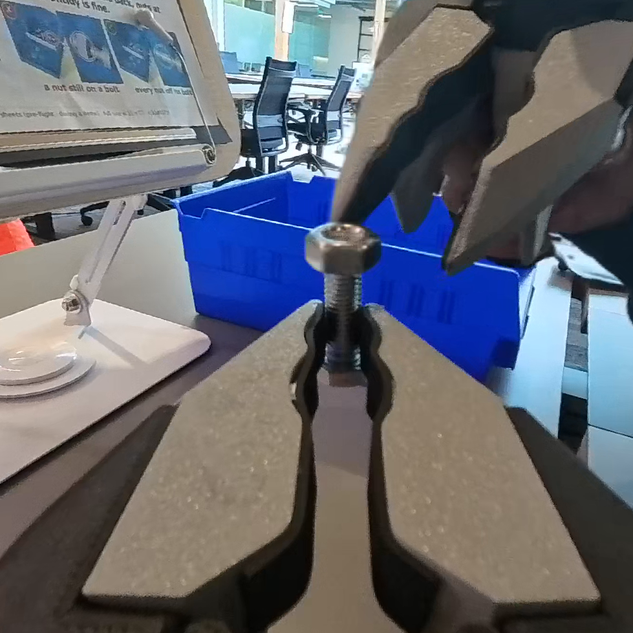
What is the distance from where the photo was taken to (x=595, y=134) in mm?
134

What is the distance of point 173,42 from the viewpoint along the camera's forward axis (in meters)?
0.375

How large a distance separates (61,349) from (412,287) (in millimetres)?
260

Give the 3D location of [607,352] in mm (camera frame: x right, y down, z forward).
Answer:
(277, 36, 473)

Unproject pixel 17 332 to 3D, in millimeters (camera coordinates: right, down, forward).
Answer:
(-232, 16, 425)

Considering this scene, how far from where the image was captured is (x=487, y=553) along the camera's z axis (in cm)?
6.6

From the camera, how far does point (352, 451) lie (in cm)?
32.0

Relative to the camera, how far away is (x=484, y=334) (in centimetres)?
37.4

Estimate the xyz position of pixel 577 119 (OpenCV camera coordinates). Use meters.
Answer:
(0.067, -0.049, 0.133)

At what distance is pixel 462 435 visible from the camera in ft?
0.281

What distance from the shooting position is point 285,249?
415 mm

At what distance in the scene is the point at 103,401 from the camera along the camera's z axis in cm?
34.9

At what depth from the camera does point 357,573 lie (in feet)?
0.780
